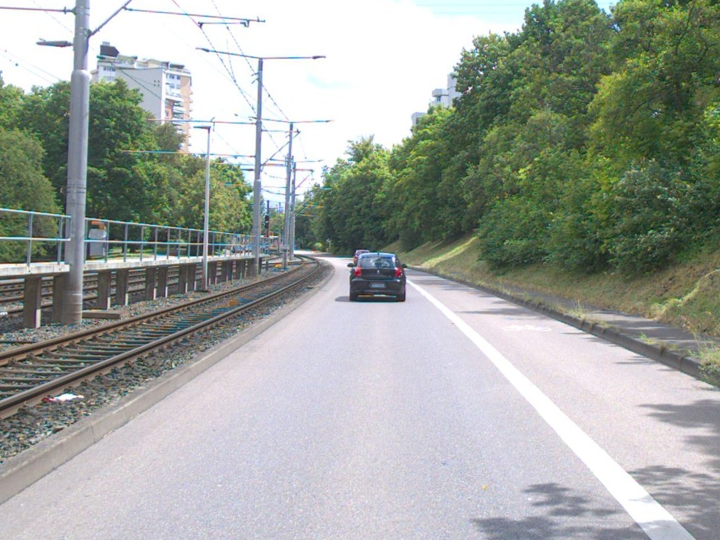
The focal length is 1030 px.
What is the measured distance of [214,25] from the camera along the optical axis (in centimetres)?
2068

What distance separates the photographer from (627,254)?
88.3 ft

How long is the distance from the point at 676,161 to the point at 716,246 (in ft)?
12.1

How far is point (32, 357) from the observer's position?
1457 centimetres

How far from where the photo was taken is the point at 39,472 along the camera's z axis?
6956 millimetres

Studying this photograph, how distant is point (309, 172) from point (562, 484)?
73673 mm

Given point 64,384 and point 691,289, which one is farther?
point 691,289

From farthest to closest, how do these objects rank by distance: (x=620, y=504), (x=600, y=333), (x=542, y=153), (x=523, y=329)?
(x=542, y=153), (x=523, y=329), (x=600, y=333), (x=620, y=504)

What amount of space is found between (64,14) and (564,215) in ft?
72.6

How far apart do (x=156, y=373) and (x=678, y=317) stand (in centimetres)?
1114

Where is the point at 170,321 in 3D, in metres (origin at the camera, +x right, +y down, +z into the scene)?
(-3.98, 1.03, 22.17)

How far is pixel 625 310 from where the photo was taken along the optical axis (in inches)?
933

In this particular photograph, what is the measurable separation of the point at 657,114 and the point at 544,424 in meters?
24.9

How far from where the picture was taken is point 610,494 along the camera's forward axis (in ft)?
21.4

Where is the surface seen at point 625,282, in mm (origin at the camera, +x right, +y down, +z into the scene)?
(7117, 331, 27213)

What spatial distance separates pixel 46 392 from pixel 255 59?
4379 centimetres

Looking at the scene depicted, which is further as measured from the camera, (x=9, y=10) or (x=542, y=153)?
(x=542, y=153)

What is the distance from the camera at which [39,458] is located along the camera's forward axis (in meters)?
7.12

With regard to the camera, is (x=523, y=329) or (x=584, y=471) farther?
(x=523, y=329)

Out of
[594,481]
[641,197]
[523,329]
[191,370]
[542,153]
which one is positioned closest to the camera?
[594,481]

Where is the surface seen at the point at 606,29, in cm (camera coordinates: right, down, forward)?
(684, -638, 2812)

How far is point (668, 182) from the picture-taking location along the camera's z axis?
84.9ft

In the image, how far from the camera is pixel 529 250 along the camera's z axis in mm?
41271
